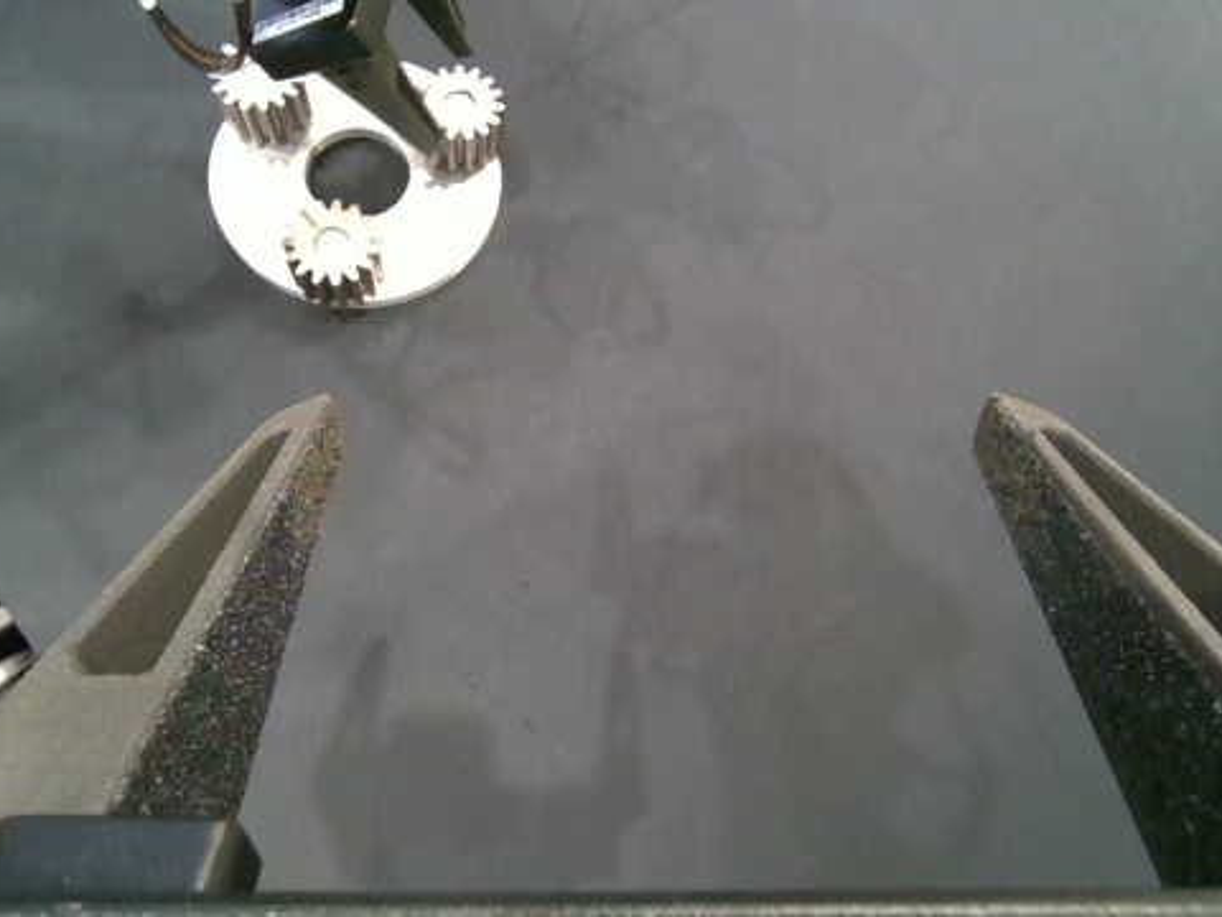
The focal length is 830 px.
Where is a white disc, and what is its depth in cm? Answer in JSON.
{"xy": [436, 220], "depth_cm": 39.7}
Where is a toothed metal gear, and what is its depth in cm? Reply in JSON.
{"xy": [260, 103], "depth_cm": 37.5}
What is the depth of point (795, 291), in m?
0.42
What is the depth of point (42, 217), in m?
0.38
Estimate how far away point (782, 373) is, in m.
0.41
